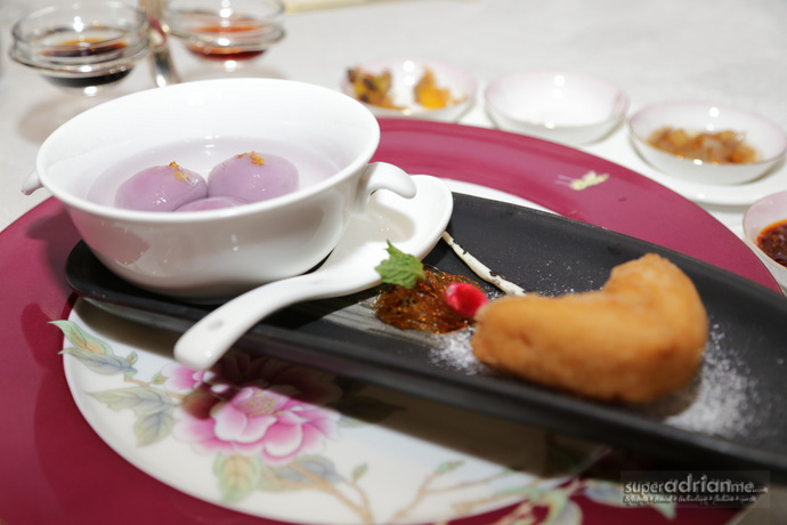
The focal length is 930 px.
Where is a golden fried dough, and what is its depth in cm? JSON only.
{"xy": [601, 333], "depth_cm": 25.6}
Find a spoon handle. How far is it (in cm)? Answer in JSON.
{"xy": [250, 314], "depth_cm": 27.2}
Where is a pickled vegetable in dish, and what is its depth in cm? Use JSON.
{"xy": [704, 145], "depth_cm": 43.8}
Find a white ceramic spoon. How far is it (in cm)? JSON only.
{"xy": [334, 273], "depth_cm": 31.0}
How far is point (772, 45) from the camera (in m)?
0.610
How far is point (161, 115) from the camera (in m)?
0.336
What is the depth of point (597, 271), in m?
0.310
